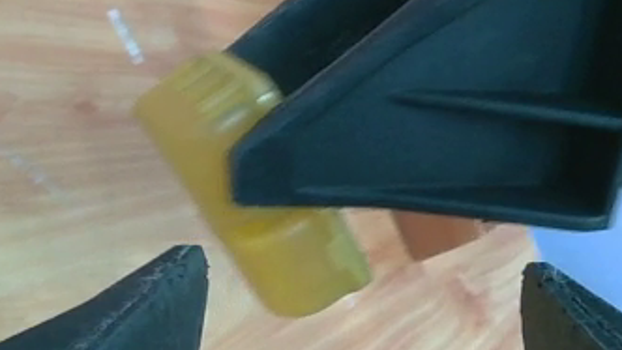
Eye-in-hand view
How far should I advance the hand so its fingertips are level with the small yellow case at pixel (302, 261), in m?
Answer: 0.007 m.
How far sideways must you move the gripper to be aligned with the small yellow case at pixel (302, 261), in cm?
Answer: 1.3 cm to the left.
